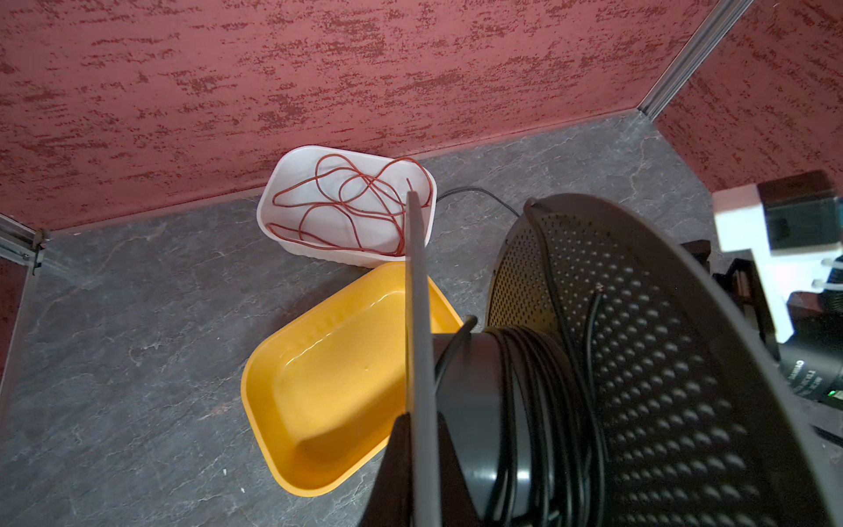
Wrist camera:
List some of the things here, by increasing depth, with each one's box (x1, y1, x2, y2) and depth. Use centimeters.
1. yellow plastic tray: [241, 262, 461, 497], 37.6 cm
2. white plastic tray: [256, 145, 437, 268], 46.2 cm
3. red cord: [266, 154, 433, 256], 49.6 cm

